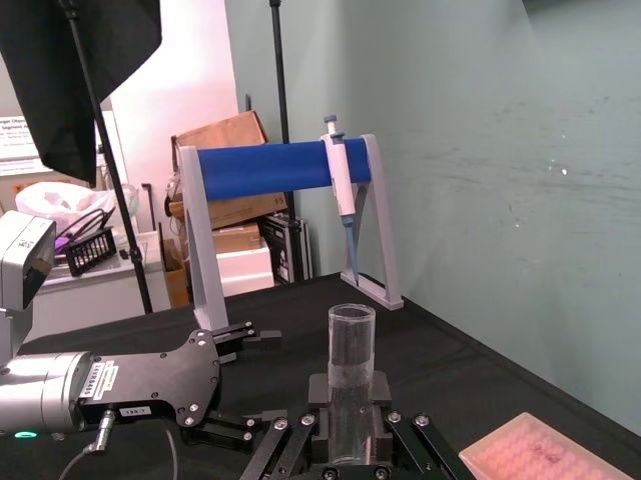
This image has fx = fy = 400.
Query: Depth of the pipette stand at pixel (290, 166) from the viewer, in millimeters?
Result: 564
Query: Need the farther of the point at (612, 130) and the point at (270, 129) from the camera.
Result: point at (270, 129)
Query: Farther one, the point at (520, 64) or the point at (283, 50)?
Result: point at (283, 50)
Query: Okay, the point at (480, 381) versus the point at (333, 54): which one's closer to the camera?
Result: point at (480, 381)
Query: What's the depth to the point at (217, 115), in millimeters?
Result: 2515
